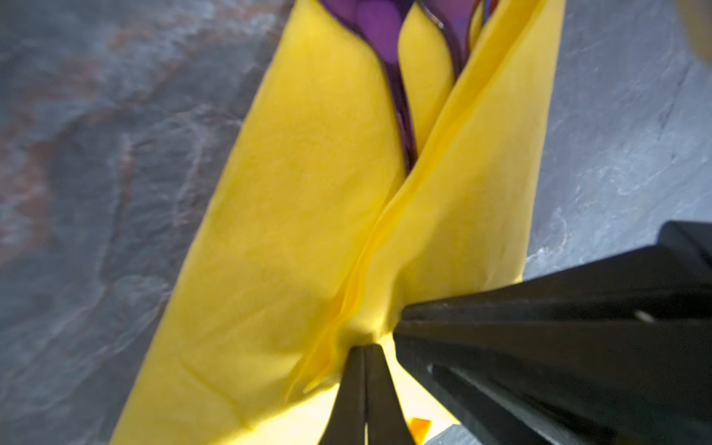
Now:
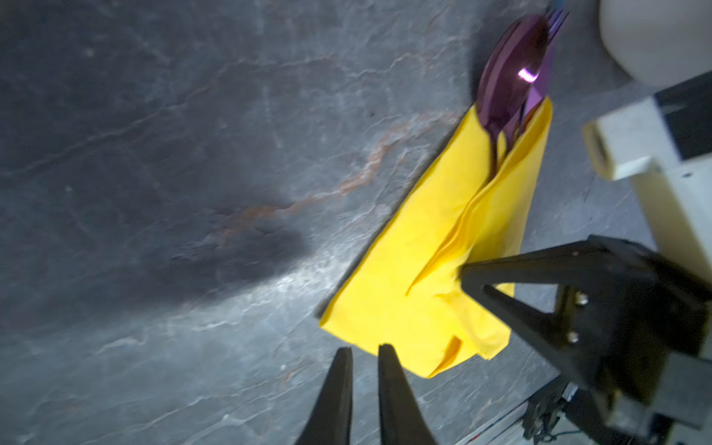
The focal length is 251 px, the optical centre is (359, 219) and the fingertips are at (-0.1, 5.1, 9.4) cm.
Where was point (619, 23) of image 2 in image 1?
out of view
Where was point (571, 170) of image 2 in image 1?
[633, 78]
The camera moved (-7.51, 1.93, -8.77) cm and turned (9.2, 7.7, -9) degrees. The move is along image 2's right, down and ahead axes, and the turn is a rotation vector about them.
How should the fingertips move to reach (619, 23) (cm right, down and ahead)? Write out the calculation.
In image 1: out of view, so can't triangulate
Depth ≈ 17.0 cm
Right of the camera ≈ 17.7 cm
Down from the camera ≈ -12.5 cm
From the fingertips = (right, down, depth) - fingertips = (17.7, -12.5, 17.0) - (-0.1, 5.1, 9.4) = (17.8, -17.6, 7.6) cm
Between the fingers? no
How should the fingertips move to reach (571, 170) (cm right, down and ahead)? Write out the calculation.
In image 1: (633, 78)
Lens distortion: small
Corrected for the turn = (633, 78) rotated by (-9.2, -7.7, 9) degrees = (568, 174)
Shift in y = 174 - 170 = 4 px, too small to triangulate
Depth ≈ 21.7 cm
Right of the camera ≈ 18.3 cm
Down from the camera ≈ -3.9 cm
From the fingertips = (right, down, depth) - fingertips = (18.3, -3.9, 21.7) - (-0.1, 5.1, 9.4) = (18.4, -9.0, 12.3) cm
Between the fingers? no
